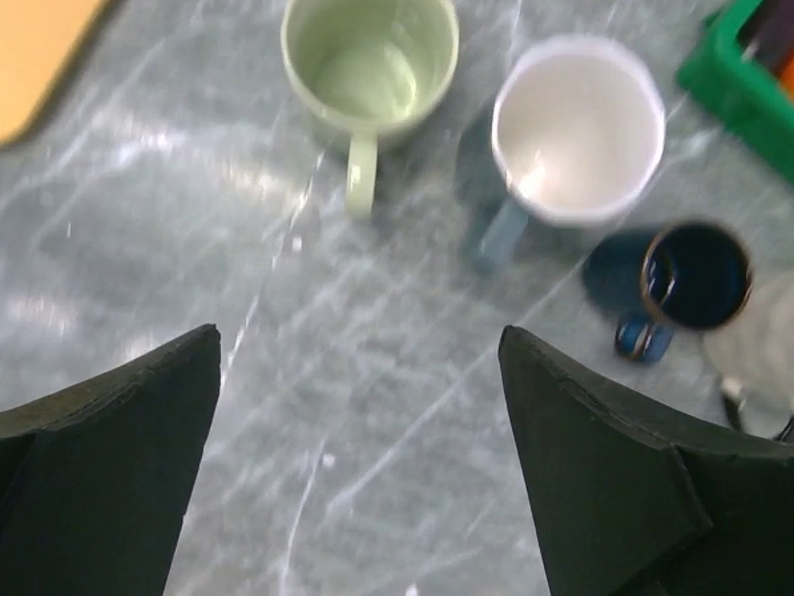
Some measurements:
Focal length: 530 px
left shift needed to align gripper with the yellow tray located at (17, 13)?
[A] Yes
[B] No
A
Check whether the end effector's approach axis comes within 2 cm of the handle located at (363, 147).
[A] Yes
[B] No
B
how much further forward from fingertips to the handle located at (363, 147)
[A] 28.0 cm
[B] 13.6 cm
B
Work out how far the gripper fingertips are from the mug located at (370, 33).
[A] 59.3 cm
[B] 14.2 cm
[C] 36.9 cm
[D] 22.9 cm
D
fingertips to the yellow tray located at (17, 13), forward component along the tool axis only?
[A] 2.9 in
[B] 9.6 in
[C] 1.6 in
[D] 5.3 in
B
